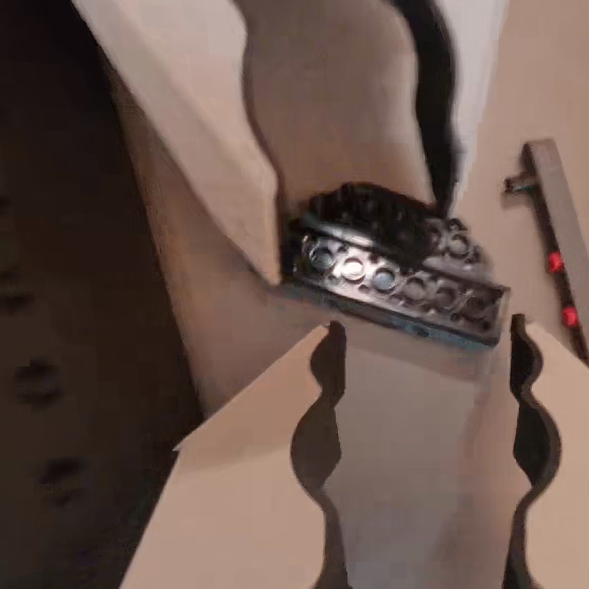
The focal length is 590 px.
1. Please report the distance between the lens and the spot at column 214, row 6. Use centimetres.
10.6cm
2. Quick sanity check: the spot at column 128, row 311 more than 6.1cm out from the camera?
yes
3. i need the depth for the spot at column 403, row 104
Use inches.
7.0in
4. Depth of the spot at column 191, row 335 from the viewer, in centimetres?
16.4cm
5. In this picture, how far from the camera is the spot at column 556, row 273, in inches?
6.4in
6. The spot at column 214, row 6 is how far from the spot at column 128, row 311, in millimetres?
69mm
